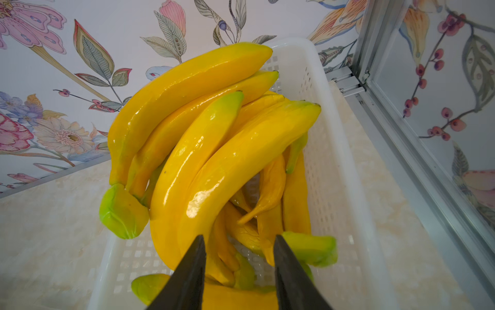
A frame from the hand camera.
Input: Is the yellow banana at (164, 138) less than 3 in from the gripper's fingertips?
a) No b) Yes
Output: a) No
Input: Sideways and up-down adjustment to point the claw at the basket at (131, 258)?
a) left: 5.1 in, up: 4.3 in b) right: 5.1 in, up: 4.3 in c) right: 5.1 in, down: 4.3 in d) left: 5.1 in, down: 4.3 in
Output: d) left: 5.1 in, down: 4.3 in
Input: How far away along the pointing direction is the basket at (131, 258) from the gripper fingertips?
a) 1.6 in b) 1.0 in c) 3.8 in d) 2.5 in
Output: d) 2.5 in
